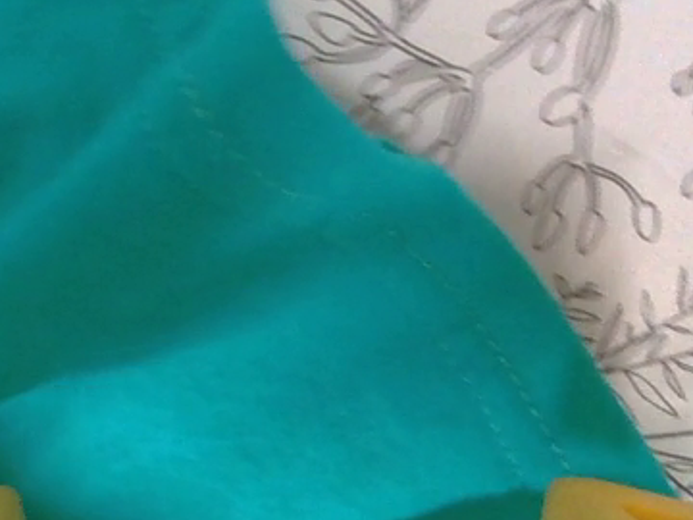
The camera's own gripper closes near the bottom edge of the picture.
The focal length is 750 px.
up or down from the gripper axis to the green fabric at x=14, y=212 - Up.
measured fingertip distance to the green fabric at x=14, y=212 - 6 centimetres.
